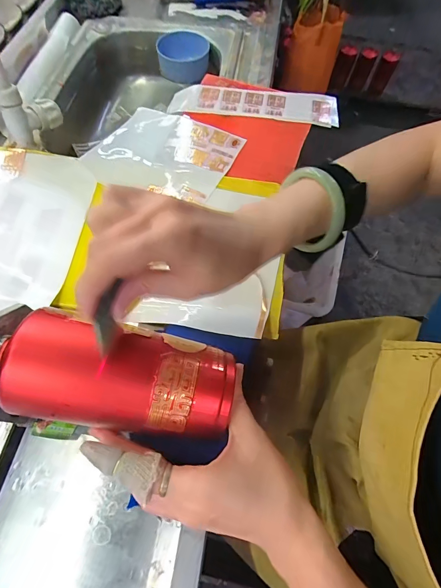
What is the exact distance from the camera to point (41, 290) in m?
0.356

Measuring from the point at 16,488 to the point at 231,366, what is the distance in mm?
245

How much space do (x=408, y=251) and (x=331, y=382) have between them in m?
1.001

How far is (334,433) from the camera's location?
33.7 centimetres

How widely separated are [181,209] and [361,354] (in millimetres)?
312

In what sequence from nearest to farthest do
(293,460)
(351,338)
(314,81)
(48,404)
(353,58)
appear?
1. (48,404)
2. (293,460)
3. (351,338)
4. (314,81)
5. (353,58)

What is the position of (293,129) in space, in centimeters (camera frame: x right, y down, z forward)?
(12.7, -28.5, 53.9)

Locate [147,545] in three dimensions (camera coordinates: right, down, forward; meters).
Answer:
(-0.067, 0.230, 0.284)

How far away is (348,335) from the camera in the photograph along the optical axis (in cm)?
47.2

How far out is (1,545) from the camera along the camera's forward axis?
0.925 ft

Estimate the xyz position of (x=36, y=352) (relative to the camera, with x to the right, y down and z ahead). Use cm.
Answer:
(-13.7, 4.4, 23.2)

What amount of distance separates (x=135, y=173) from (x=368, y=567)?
52.3 cm

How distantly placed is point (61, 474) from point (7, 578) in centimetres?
8.5

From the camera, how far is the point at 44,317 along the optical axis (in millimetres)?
239

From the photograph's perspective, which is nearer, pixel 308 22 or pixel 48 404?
pixel 48 404

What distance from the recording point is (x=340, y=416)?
34.4 cm

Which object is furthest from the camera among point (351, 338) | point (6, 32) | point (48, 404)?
point (6, 32)

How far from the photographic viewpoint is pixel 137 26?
2.335 feet

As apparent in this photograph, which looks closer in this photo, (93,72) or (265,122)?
(265,122)

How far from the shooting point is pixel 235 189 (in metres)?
0.463

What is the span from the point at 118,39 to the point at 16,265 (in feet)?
1.937

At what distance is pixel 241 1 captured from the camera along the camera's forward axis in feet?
2.465
